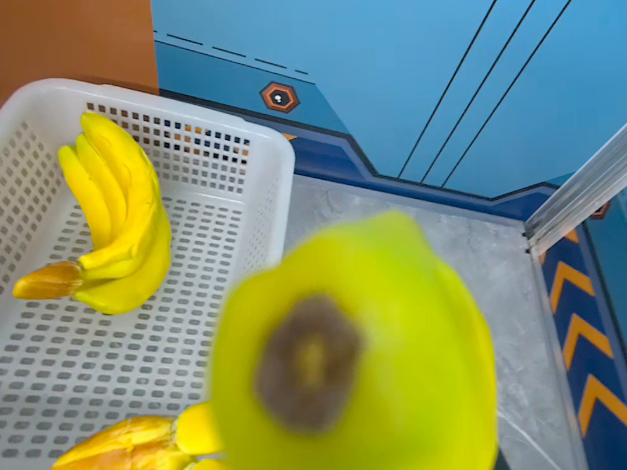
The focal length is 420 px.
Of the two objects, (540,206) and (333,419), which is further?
(540,206)

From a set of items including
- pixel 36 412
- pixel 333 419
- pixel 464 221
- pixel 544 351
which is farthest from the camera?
pixel 464 221

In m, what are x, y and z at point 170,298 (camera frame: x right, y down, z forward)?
(-0.145, 0.061, 0.507)

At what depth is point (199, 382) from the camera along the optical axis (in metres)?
0.472

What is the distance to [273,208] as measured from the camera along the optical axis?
47.6cm

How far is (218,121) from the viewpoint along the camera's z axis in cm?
49.9

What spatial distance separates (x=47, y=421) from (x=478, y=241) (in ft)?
1.756

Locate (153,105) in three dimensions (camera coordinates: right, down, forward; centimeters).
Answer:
(-16.4, -13.1, 49.0)

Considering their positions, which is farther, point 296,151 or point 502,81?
point 296,151

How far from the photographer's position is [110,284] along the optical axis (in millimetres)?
450

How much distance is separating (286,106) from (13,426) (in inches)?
15.12

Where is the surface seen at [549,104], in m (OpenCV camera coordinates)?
(0.305, -0.157, 0.491)

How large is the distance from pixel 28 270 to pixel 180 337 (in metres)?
0.159

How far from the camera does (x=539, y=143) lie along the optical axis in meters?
0.548

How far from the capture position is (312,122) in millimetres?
560

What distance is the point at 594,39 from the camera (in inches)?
16.01

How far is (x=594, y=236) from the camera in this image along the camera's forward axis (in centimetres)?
56.7

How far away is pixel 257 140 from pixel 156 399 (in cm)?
26.3

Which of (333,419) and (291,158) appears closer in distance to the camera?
(333,419)

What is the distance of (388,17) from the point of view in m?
0.420

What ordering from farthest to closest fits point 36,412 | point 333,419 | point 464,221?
1. point 464,221
2. point 36,412
3. point 333,419

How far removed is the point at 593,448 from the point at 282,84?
0.594 m

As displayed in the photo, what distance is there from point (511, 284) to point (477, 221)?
4.22 inches
